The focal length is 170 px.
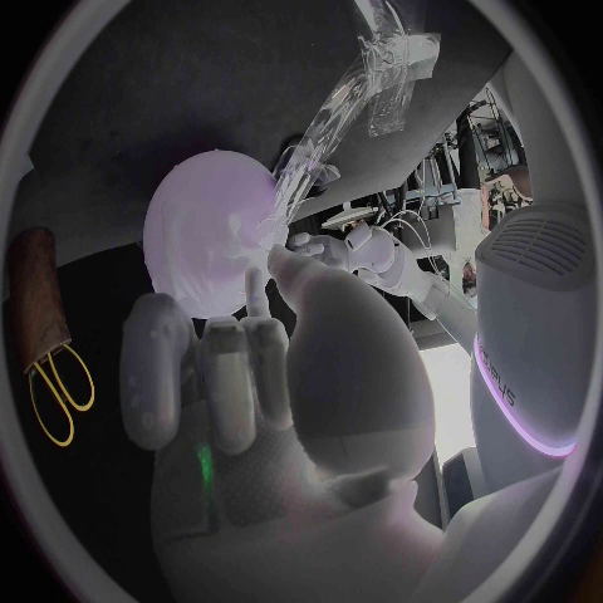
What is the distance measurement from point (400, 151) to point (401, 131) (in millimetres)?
87

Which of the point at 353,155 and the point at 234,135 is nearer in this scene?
the point at 234,135

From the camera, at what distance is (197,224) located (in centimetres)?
12.0

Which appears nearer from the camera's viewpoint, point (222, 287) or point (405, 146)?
point (222, 287)

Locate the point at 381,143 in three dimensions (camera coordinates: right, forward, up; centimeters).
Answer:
(15.2, 23.5, 22.9)

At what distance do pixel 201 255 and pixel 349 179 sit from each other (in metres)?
0.417

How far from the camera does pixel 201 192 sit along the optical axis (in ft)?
0.384

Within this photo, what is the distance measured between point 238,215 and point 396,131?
0.274 metres

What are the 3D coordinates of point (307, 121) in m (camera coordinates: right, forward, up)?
(0.012, 0.157, 0.170)

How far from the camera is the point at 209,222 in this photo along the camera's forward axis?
0.122m

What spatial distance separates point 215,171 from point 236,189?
2.5 cm

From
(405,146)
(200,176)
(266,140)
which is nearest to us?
(200,176)

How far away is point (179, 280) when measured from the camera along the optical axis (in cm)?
12.9

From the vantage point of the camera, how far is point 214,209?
12.1cm

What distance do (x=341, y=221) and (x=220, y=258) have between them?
159.0 centimetres

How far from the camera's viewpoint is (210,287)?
138mm

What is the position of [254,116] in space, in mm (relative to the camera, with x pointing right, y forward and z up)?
(-43, 129, 149)

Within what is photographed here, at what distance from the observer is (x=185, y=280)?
0.425 ft

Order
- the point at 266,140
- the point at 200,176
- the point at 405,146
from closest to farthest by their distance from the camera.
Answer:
the point at 200,176, the point at 266,140, the point at 405,146

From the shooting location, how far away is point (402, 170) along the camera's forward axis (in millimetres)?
367

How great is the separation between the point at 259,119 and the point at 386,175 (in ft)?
1.387

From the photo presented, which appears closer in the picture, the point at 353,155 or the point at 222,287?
the point at 222,287

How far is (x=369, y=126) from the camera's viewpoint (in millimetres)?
184
